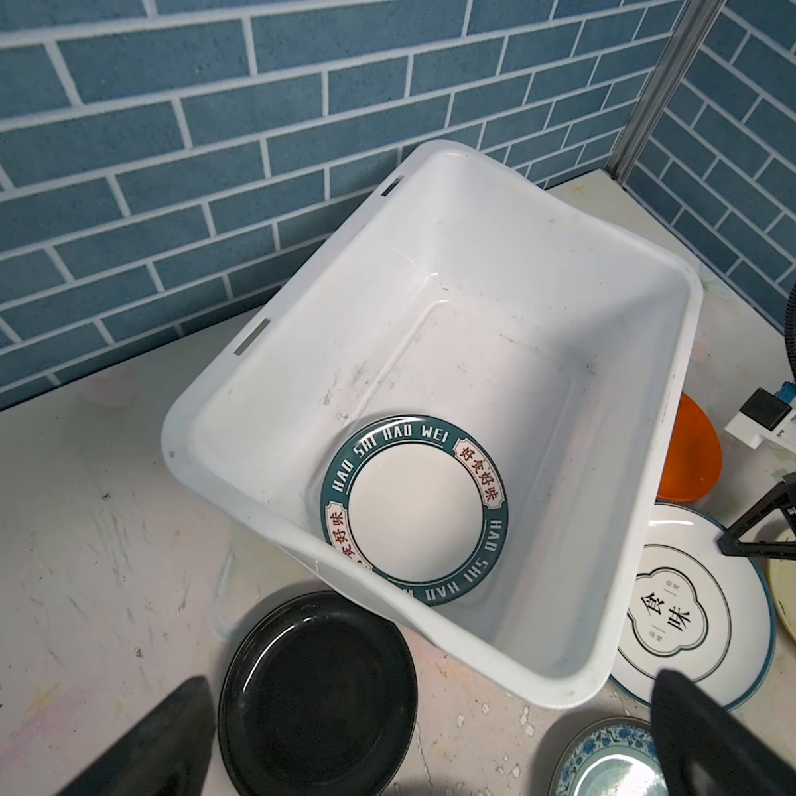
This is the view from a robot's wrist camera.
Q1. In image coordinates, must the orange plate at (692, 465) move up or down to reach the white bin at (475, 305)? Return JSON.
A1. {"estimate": "up"}

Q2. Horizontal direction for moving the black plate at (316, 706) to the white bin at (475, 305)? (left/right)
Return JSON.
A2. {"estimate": "right"}

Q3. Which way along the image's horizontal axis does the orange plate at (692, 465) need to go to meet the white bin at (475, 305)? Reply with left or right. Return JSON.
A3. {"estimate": "left"}

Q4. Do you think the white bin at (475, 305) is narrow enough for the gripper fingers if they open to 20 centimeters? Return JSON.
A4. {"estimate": false}

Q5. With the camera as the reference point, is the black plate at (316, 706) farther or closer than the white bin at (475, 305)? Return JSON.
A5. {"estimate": "closer"}

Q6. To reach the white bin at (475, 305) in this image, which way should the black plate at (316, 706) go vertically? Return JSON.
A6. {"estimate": "up"}

